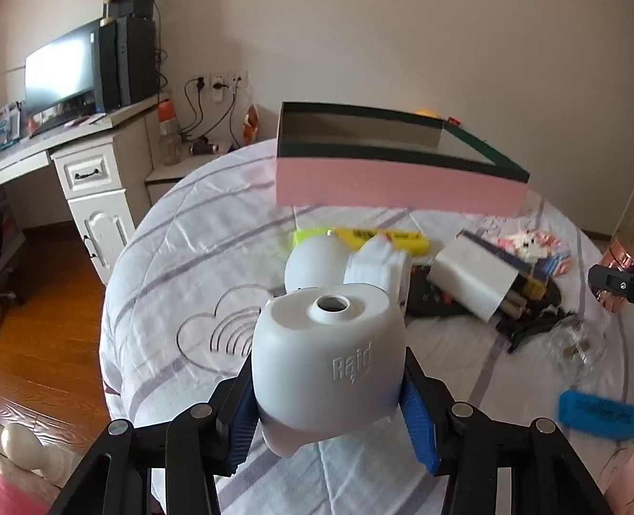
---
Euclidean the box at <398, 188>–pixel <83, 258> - 163.8 cm
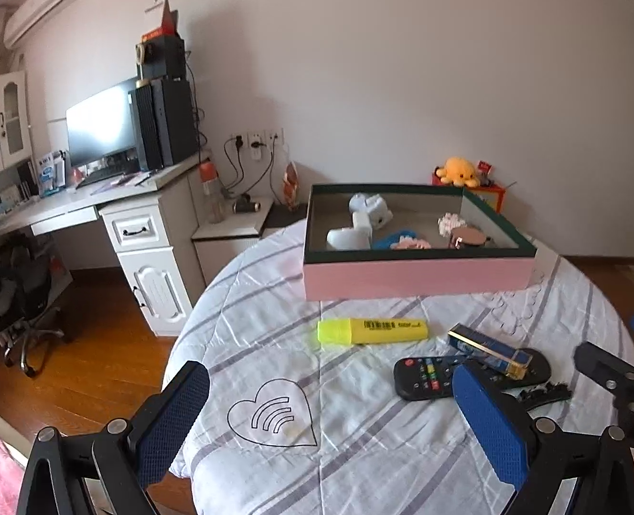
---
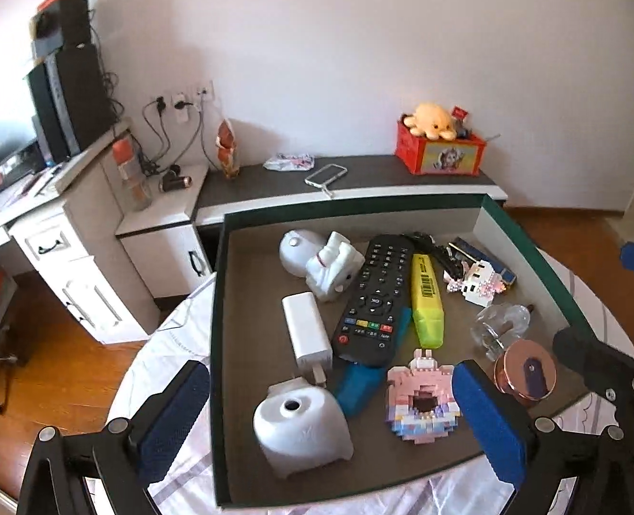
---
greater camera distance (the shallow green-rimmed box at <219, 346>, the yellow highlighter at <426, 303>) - the yellow highlighter
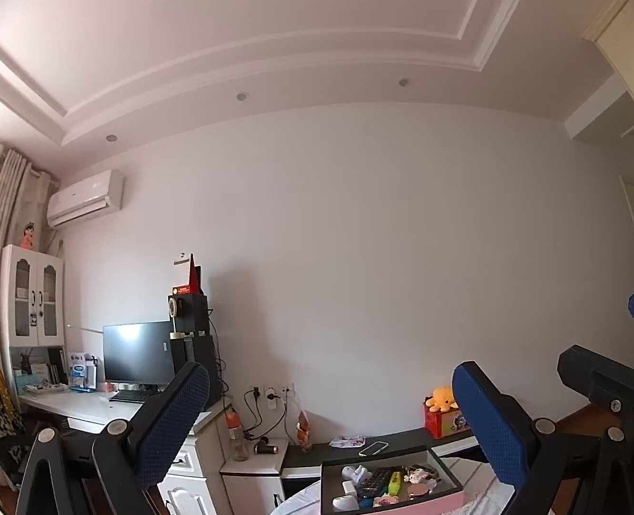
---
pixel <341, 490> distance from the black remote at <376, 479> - 8.5 cm
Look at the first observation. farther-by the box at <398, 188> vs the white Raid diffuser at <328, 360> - 18.4 cm
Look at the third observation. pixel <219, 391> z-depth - 15.1 cm
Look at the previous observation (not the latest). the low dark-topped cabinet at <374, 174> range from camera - 106.5 cm
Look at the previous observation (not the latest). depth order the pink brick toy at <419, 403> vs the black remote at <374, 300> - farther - the black remote
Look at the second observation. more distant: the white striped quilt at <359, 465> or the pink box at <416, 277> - the pink box
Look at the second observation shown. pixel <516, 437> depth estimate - 5.3 cm
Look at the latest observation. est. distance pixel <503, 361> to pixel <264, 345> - 146.6 cm
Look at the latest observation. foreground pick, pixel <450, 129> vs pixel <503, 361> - pixel <503, 361>
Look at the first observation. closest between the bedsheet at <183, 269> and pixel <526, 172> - the bedsheet at <183, 269>
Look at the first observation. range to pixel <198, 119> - 118.0 cm
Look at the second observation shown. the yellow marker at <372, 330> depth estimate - 25.2 cm
